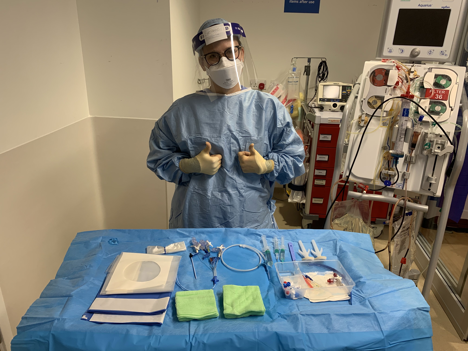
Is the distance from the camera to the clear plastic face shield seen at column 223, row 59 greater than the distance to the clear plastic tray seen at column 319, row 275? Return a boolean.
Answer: true
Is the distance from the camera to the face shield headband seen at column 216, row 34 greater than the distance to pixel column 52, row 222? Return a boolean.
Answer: false
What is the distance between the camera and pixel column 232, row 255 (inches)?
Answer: approx. 47.3 in
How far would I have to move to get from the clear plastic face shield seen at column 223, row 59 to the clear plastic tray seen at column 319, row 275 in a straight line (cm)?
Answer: approx. 73.6 cm
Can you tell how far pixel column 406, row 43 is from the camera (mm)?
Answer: approx. 1513 mm
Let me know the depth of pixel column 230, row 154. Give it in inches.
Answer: approx. 54.1 in
